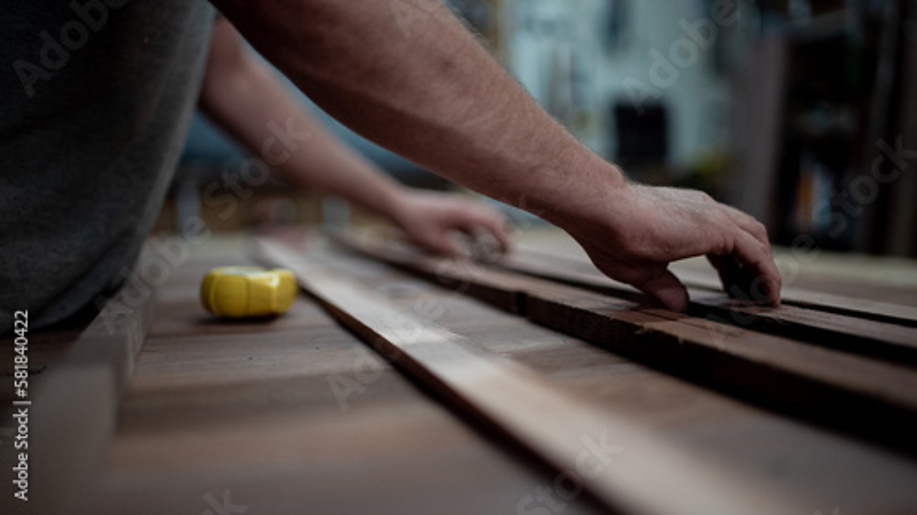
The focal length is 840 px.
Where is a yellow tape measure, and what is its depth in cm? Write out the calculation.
Position in the image: (248, 292)
Edge pixels: (200, 292), (296, 290)
Size in the image = sqrt((296 - 200)**2 + (292 - 290)**2) = 96 px
Actual size ~ 7.5 cm
Distance = focal length * actual size / size in the image = 840 * 7.5 / 96 = 65.6 cm
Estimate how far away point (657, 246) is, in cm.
59.6
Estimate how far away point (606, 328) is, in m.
0.581
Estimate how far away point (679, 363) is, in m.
0.529
